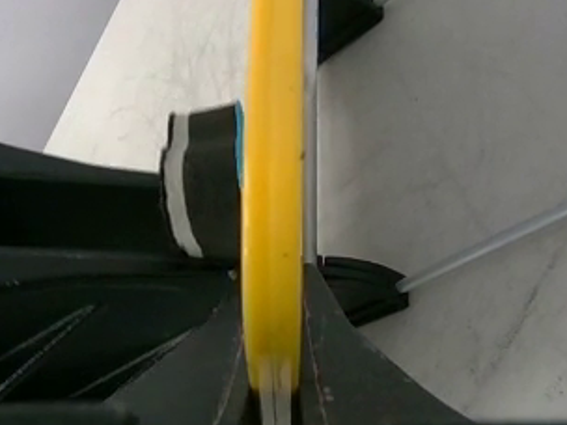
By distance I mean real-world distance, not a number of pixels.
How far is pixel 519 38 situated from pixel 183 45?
316 mm

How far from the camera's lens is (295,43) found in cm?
9.1

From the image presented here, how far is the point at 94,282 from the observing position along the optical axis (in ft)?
0.555

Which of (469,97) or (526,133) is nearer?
(526,133)

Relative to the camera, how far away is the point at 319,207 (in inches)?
12.93

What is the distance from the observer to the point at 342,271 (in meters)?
0.257

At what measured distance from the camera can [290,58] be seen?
0.089 meters

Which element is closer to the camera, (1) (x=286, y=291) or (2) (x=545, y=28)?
(1) (x=286, y=291)

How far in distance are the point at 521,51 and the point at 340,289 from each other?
109mm

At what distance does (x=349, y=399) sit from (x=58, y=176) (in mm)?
135

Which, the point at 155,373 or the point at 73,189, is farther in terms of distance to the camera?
the point at 73,189

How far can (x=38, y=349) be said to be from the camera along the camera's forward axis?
0.581ft

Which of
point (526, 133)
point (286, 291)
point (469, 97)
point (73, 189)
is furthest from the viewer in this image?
point (469, 97)

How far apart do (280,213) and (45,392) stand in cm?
12.4

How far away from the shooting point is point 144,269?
17.3cm

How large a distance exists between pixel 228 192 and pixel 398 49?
0.588 ft

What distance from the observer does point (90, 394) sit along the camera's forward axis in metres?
0.190

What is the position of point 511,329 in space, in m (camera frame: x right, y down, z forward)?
(0.071, 0.036, 0.227)

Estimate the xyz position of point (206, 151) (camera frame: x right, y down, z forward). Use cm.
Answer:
(-1.9, -1.5, 17.5)

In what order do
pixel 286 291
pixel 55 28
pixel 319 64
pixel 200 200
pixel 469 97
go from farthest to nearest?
pixel 55 28
pixel 319 64
pixel 469 97
pixel 200 200
pixel 286 291

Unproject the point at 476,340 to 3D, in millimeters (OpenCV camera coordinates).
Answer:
(62, 41, 236)

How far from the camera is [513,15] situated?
0.274 metres

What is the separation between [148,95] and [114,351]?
0.395 m
